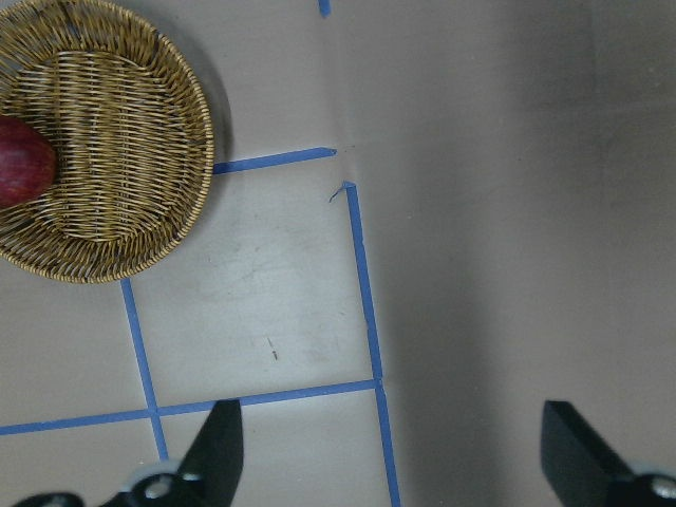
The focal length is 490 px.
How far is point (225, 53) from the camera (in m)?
0.45
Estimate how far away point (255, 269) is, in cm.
48.1
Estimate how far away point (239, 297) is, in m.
0.48
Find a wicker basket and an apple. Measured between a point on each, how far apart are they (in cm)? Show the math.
Wicker basket: pixel (90, 74), depth: about 45.3 cm
Apple: pixel (26, 153), depth: about 41.1 cm
Gap in the image plane: about 8.8 cm
Depth gap = 45.3 - 41.1 = 4.2 cm
Total distance = sqrt(gap in the image plane^2 + depth gap^2) = sqrt(8.8^2 + 4.2^2) = 9.8 cm
